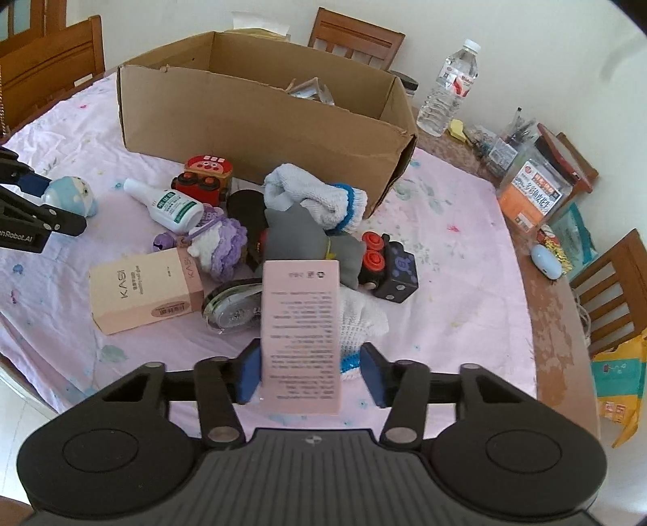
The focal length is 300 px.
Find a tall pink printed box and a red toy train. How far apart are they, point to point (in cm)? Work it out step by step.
Tall pink printed box: at (300, 324), depth: about 12.9 cm
Red toy train: at (205, 177), depth: about 23.6 cm
Gap across the image: about 13.6 cm
Depth gap = 23.6 - 12.9 = 10.7 cm
Total distance = sqrt(gap across the image^2 + depth gap^2) = sqrt(13.6^2 + 10.7^2) = 17.3 cm
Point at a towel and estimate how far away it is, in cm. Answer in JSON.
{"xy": [311, 194], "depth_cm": 21.5}
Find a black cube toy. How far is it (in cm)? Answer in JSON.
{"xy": [387, 270], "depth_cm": 22.7}
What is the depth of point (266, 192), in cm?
23.9
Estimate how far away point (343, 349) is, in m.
0.181
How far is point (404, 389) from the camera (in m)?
0.077
